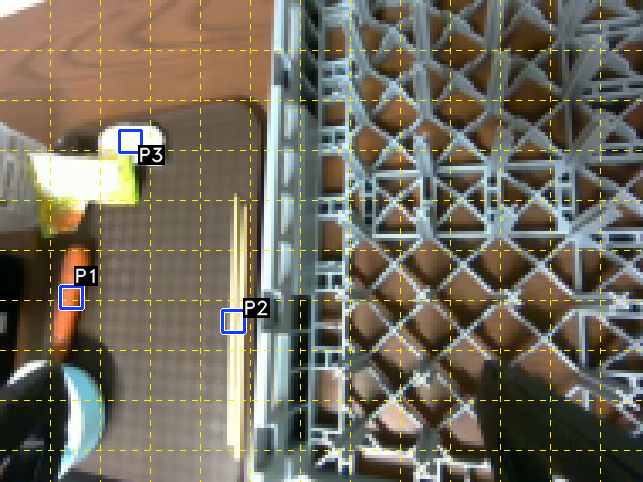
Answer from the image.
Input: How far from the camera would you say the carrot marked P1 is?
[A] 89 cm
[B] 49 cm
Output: B
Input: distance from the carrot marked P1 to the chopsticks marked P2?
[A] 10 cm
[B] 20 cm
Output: B
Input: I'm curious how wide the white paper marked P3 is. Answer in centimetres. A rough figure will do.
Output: 4 cm
